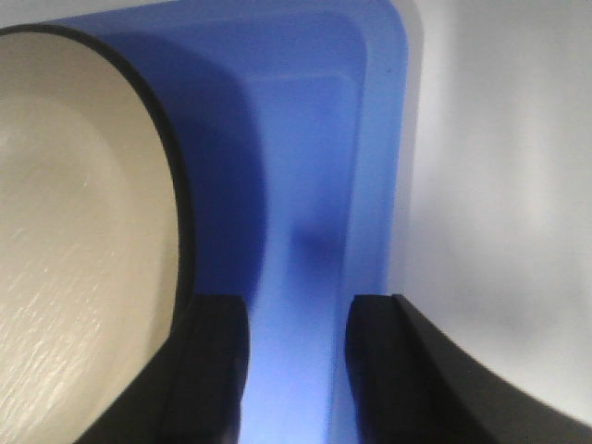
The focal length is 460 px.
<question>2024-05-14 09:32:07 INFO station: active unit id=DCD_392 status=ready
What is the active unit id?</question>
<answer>The active unit id is DCD_392.</answer>
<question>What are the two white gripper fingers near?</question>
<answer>The fingers are black, near a blue tray.</answer>
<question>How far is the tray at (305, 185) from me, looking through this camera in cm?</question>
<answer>about 17.5 cm</answer>
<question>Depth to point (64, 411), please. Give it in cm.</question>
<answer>about 17.4 cm</answer>
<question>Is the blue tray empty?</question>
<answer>No, a beige object is in it.</answer>
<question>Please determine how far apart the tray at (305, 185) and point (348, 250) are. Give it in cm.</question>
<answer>about 3.6 cm</answer>
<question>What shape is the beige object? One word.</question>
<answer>Round</answer>
